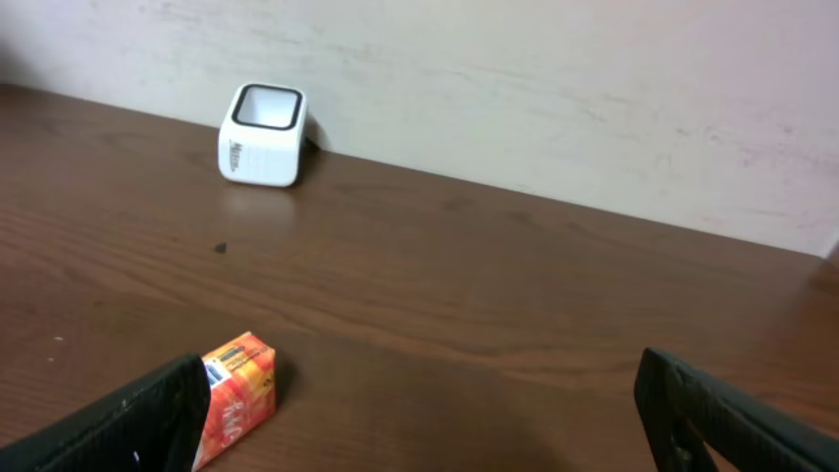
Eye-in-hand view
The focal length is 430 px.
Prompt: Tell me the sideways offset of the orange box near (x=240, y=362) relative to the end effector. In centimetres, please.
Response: Should be 9.2 cm left.

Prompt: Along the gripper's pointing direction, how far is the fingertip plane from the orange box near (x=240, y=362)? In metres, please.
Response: That'd be 0.101 m.

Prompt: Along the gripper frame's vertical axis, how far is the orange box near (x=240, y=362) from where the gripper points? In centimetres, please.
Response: Shift 8.2 cm down.

